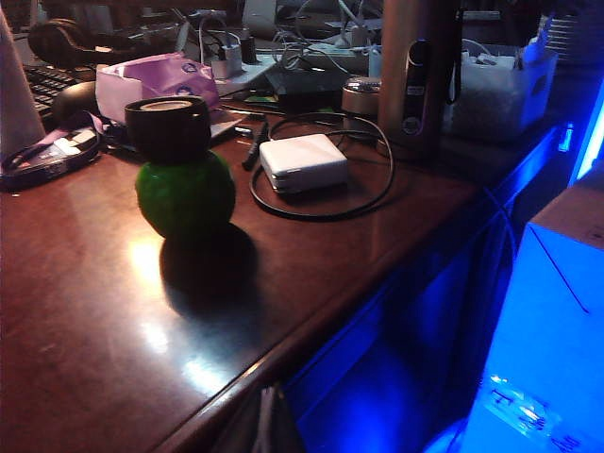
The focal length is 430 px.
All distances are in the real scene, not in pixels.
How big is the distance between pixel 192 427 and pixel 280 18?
1.351 metres

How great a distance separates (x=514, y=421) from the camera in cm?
40.4

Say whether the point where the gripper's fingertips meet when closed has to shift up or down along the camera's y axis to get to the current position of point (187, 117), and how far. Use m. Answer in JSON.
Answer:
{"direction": "up", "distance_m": 0.116}

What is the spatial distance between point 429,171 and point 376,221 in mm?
126

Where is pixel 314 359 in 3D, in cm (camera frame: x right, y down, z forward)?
(0.5, 8.6, 27.5)

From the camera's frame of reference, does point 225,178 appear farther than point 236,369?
Yes

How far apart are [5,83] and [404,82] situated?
0.477 metres

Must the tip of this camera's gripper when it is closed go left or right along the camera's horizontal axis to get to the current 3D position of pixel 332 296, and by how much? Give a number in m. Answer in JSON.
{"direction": "right", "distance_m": 0.027}

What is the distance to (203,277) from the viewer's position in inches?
12.86

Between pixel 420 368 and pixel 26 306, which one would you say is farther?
pixel 420 368

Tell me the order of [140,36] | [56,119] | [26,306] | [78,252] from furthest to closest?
1. [140,36]
2. [56,119]
3. [78,252]
4. [26,306]

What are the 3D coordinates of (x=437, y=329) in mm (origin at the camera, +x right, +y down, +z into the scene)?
(241, 194, 799)

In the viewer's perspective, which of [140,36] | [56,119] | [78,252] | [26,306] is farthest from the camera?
[140,36]

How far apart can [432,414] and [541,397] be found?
0.627m

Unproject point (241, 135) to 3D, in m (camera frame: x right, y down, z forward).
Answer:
(-0.092, -0.124, 0.595)

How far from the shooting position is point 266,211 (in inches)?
16.20

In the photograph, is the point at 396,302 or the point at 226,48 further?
the point at 226,48

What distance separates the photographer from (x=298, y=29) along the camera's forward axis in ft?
4.024

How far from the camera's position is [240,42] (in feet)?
2.600

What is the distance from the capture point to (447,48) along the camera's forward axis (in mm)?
445

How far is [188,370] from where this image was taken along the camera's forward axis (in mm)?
252

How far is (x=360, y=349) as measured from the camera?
320 millimetres

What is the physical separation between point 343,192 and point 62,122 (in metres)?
0.438

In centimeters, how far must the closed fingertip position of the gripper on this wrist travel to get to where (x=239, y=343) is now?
18.0

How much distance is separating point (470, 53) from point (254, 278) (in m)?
0.504

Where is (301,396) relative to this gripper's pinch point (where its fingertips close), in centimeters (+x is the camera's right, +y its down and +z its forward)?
(0.5, 7.2, 17.8)

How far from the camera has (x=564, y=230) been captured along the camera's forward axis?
0.316 metres
